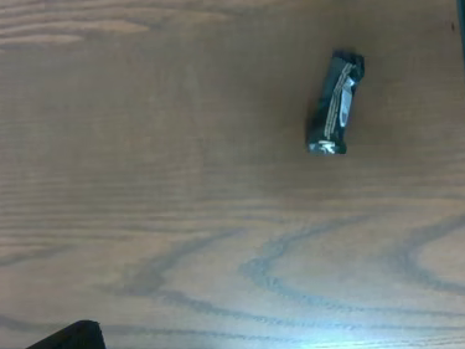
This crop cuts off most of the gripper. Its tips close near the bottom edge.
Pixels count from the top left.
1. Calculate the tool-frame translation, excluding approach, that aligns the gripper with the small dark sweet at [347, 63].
Move 0.047 m right and 0.031 m up.
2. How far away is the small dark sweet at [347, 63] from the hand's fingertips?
0.258 m in a straight line.
